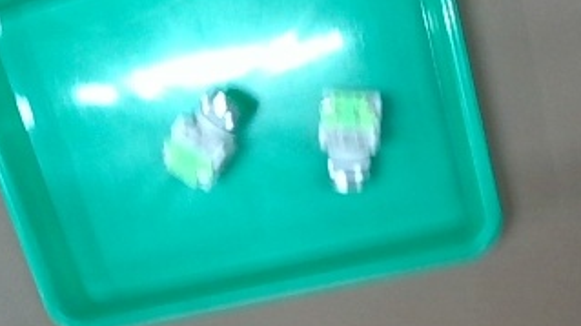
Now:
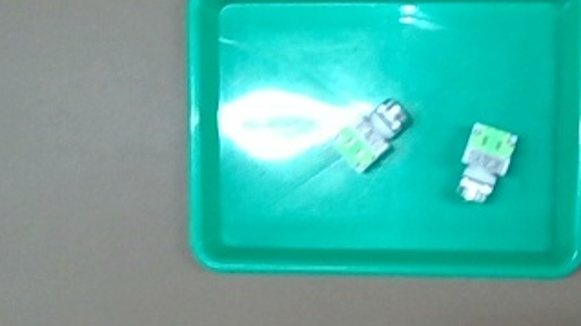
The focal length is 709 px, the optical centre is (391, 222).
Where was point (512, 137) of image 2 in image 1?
[373, 99]
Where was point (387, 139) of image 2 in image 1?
[224, 139]
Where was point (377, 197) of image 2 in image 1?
[242, 205]
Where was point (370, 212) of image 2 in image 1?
[239, 224]
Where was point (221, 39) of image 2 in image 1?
[4, 63]
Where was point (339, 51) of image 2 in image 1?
[143, 41]
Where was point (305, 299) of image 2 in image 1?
out of view
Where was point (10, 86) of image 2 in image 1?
out of view
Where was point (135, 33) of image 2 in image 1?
out of view
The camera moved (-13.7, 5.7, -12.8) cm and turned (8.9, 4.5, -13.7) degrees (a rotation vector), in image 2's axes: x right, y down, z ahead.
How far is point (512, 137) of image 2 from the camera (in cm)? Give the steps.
Same point in image 1: (373, 99)
Lens distortion: small
Without the rotation = (373, 99) rotated by (-8.9, -4.5, 13.7) degrees = (335, 202)
Parallax in x = 335 − 512 = -177 px
Pixels from centre = 335 − 391 = -56 px
Depth = (focal length × move right − pixels from centre × move ahead) / parallax = (709 × (-13.7) − (-56) × (-12.8)) / (-177) = (-9713.3 − 716.8) / (-177) = -10430.1 / (-177) = 58.9 cm
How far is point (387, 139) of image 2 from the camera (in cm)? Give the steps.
Same point in image 1: (224, 139)
Lens distortion: small
Without the rotation = (224, 139) rotated by (-8.9, -4.5, 13.7) degrees = (178, 204)
Parallax in x = 178 − 387 = -209 px
Pixels from centre = 178 − 391 = -213 px
Depth = (focal length × move right − pixels from centre × move ahead) / parallax = (709 × (-13.7) − (-213) × (-12.8)) / (-209) = (-9713.3 − 2726.4) / (-209) = -12439.7 / (-209) = 59.5 cm
